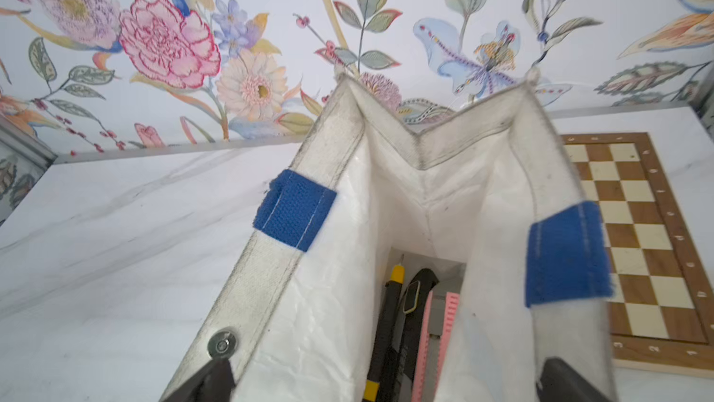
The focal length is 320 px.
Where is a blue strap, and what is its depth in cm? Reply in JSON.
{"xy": [297, 201], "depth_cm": 18.1}
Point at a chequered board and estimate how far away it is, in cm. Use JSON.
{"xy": [669, 330], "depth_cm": 26.5}
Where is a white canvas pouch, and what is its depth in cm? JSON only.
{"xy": [463, 191], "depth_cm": 21.8}
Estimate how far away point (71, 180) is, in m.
0.587
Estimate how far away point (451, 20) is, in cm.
41.7
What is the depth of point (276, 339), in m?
0.170
